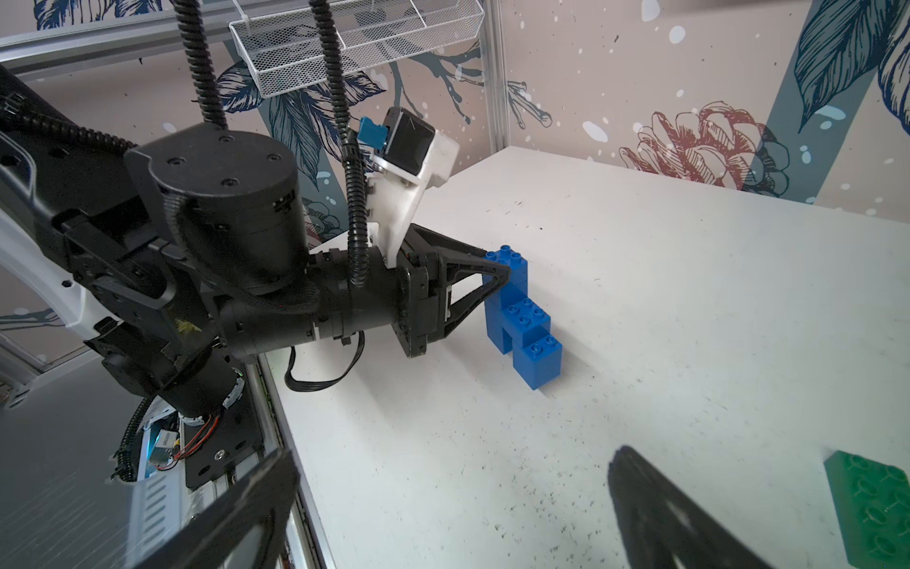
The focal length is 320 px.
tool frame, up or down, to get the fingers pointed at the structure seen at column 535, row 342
Down.
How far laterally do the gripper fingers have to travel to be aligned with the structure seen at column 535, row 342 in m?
Right: 0.073 m.
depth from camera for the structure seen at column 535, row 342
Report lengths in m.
0.289 m.
